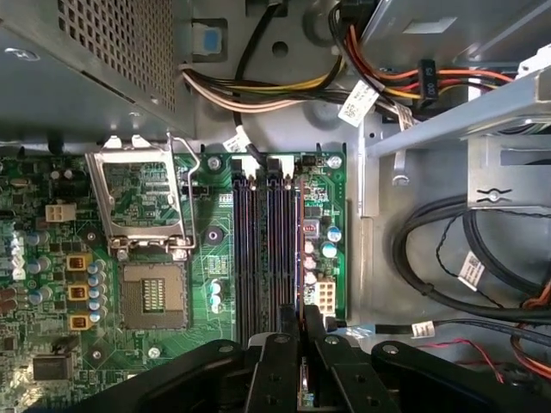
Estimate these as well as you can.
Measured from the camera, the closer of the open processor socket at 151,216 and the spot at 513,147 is the spot at 513,147.
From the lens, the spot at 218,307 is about 21 cm away.
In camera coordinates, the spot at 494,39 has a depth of 16 cm.
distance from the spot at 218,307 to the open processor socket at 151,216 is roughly 7 cm
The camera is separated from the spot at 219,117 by 21 cm.
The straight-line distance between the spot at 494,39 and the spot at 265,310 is 19 cm.
